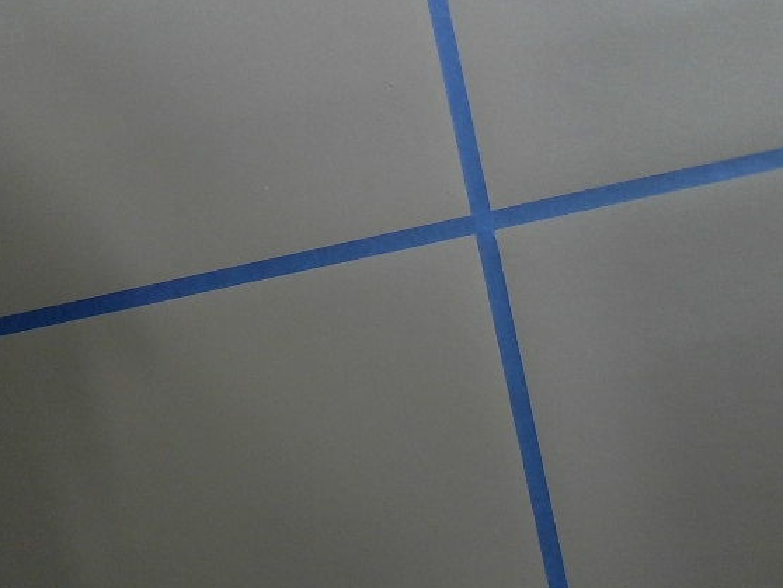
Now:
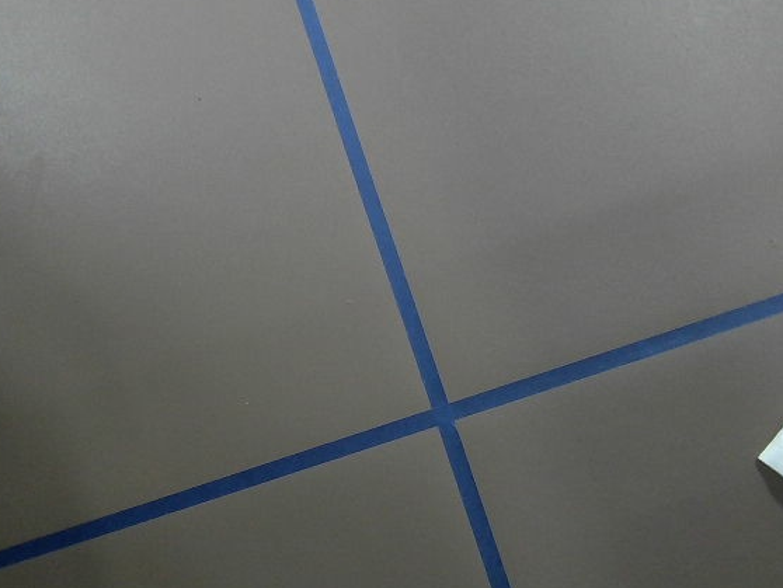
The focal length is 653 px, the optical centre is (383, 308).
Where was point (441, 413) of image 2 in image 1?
[481, 220]
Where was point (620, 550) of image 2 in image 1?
[652, 382]
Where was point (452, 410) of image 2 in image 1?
[494, 218]
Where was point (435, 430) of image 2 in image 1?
[472, 238]
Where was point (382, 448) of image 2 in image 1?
[412, 252]
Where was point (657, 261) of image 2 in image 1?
[747, 75]
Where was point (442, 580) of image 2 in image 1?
[461, 394]
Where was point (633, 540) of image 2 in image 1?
[667, 374]
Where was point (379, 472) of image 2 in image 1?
[406, 277]
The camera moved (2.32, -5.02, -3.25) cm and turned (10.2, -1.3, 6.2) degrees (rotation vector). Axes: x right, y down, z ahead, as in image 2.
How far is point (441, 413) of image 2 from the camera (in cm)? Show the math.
Match in image 1: (481, 220)
Lens distortion: small
Corrected for the turn = (481, 220) rotated by (-10.2, 1.3, -6.2) degrees = (491, 326)
Disparity in y = 326 - 413 = -87 px
Pixels from centre = 326 - 308 = 18 px
Depth = (focal length × move down - pixels from centre × move ahead) / disparity = (653 × (-5.02) - 18 × (-3.25)) / (-87) = (-3278.06 - (-58.5)) / (-87) = -3219.56 / (-87) = 37.0 cm
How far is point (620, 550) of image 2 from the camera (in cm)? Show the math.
Match in image 1: (652, 382)
Lens distortion: small
Corrected for the turn = (652, 382) rotated by (-10.2, 1.3, -6.2) degrees = (692, 472)
Disparity in y = 472 - 550 = -78 px
Pixels from centre = 472 - 308 = 164 px
Depth = (focal length × move down - pixels from centre × move ahead) / disparity = (653 × (-5.02) - 164 × (-3.25)) / (-78) = (-3278.06 - (-533)) / (-78) = -2745.06 / (-78) = 35.2 cm
